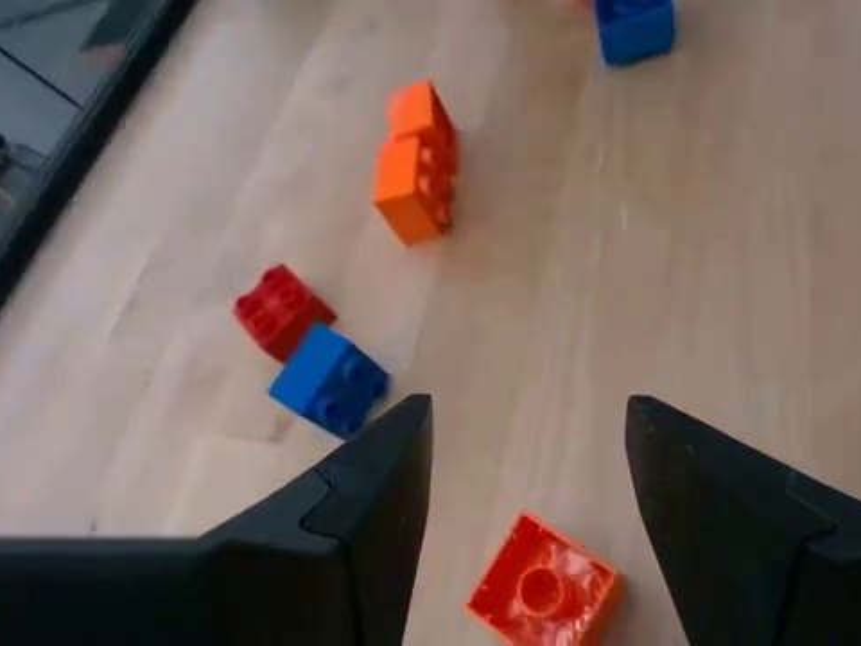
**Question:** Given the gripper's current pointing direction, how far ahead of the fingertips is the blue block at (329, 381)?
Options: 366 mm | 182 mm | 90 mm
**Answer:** 90 mm

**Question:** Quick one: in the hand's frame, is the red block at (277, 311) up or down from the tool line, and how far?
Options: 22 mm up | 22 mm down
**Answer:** 22 mm down

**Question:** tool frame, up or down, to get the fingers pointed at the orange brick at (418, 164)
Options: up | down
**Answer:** up

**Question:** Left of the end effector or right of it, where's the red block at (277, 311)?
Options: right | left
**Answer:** left

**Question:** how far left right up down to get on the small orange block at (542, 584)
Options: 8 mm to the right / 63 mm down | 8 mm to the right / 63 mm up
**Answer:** 8 mm to the right / 63 mm down

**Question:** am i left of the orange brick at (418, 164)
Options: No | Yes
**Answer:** No

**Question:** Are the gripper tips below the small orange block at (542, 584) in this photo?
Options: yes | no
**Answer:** no

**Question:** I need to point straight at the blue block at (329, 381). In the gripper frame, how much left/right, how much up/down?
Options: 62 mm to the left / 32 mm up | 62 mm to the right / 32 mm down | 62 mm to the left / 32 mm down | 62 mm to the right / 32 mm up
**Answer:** 62 mm to the left / 32 mm down

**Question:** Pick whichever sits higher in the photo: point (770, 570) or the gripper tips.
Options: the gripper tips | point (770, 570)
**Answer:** the gripper tips

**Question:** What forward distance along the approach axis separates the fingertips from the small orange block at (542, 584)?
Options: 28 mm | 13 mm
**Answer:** 28 mm

